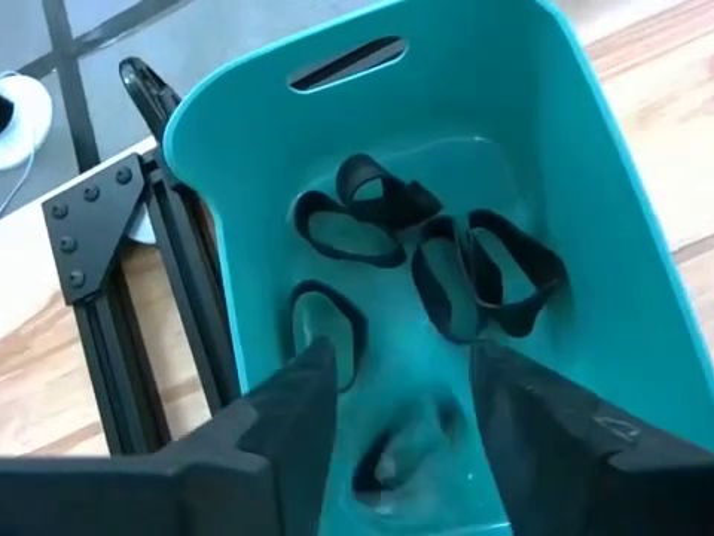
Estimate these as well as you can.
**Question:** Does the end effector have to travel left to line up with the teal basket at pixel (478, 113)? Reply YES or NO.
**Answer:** NO

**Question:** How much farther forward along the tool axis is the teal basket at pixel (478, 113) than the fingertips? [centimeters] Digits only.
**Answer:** 12.7

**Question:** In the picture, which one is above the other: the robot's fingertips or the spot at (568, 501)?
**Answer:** the robot's fingertips

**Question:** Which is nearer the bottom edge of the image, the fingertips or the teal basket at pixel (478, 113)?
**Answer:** the fingertips

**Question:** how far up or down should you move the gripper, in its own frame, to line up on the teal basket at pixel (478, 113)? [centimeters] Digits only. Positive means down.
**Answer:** -4.9

